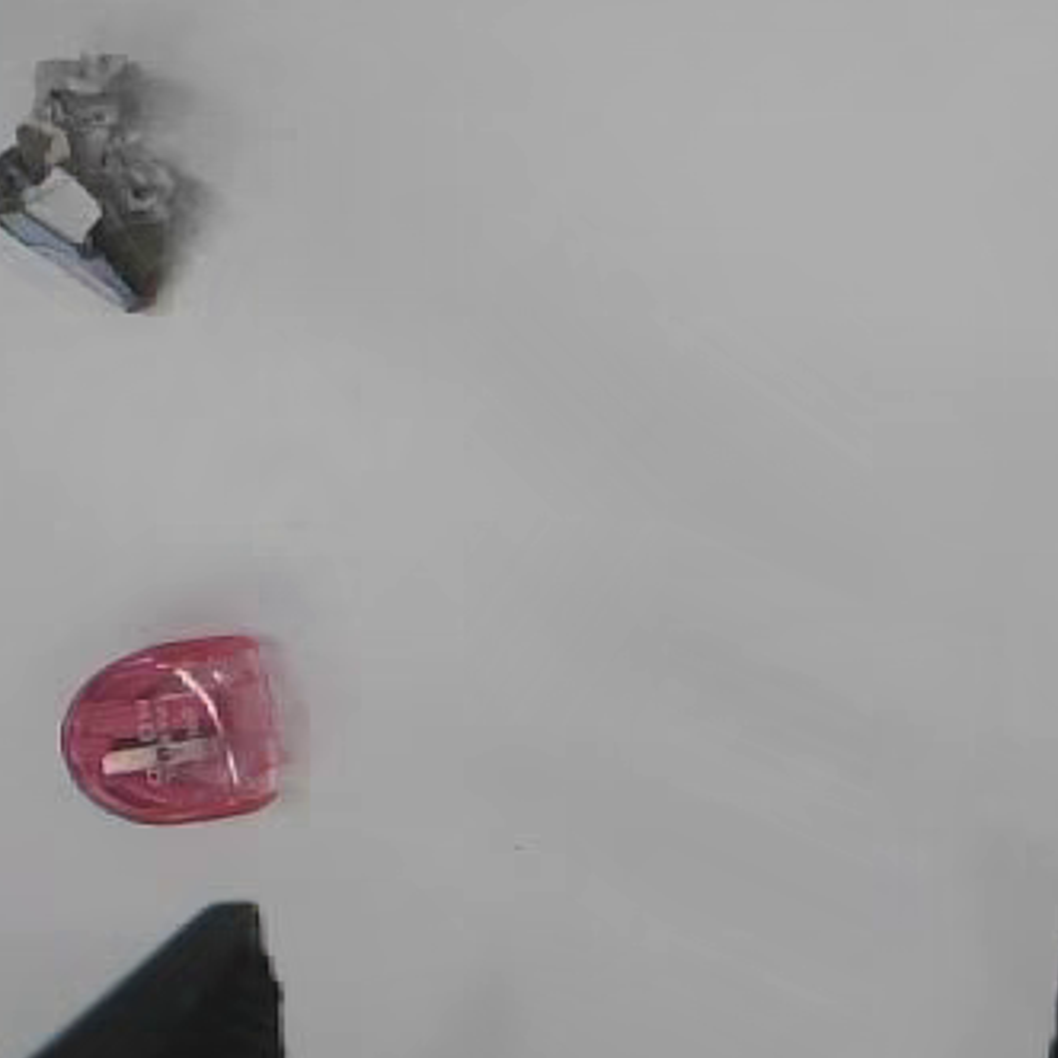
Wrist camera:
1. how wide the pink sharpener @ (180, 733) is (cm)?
Somewhere near 4.2cm.
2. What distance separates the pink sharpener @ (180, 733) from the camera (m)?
Roughly 0.320m from the viewpoint.
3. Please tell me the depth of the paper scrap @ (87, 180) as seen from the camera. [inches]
12.0in from the camera.
